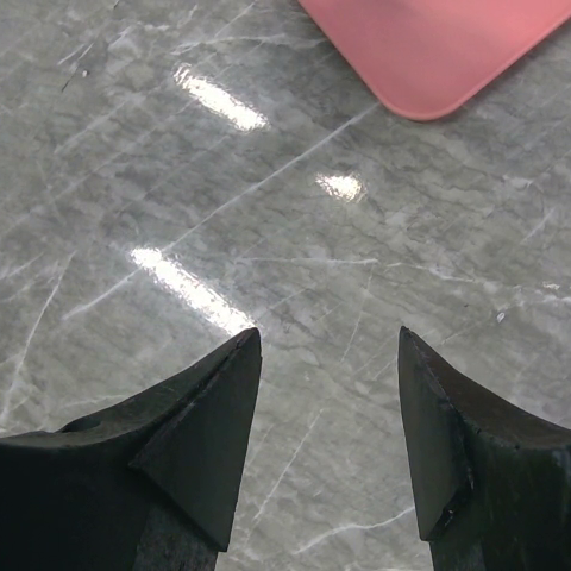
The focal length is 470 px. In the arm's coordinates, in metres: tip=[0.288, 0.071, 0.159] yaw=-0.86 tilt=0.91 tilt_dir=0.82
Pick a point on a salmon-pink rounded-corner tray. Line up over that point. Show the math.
Salmon-pink rounded-corner tray: at (425, 54)
Going straight down, the gripper lands at: (372, 319)
Error right in the picture ≈ 0.034 m
Error up in the picture ≈ 0.166 m
Picture right, in the arm's axes = (cos(yaw), sin(yaw)) = (cos(-0.86), sin(-0.86)) = (0.652, -0.758)
Picture up, in the arm's axes = (-sin(yaw), cos(yaw)) = (0.758, 0.652)
Move = error right × picture right + error up × picture up = 0.034 × (0.652, -0.758) + 0.166 × (0.758, 0.652) = (0.148, 0.082) m
Goal = tip + move = (0.288, 0.071) + (0.148, 0.082) = (0.436, 0.153) m
Length of the move = √(0.148² + 0.082²) = 0.169 m
Lined up to begin with (within 0.02 m)? 0.169 ≥ 0.02, so no
